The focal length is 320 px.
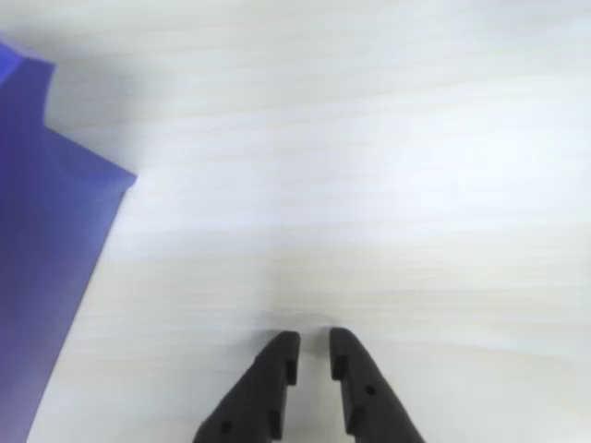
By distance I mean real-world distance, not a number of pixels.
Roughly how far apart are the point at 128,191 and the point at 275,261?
62 mm

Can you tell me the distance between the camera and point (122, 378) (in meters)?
0.123

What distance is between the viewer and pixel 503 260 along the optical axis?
107mm

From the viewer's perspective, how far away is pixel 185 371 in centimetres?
12.0

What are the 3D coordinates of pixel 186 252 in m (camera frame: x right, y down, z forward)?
(-0.031, 0.004, 0.120)

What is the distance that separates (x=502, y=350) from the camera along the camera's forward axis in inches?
4.21

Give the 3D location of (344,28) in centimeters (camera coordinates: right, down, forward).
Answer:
(2.6, -7.5, 11.3)

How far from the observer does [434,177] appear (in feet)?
0.361

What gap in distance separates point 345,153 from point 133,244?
86 mm

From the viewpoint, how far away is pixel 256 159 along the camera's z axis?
0.117 m

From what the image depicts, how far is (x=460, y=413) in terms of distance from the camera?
109 mm

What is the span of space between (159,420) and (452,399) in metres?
0.105

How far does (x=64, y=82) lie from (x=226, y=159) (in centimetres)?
7.2

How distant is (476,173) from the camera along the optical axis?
10.8 centimetres

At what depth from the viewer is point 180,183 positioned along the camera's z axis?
12.0cm

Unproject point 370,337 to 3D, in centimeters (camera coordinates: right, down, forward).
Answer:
(3.5, 3.3, 11.2)

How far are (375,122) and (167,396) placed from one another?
0.411 feet

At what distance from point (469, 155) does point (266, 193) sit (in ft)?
0.230
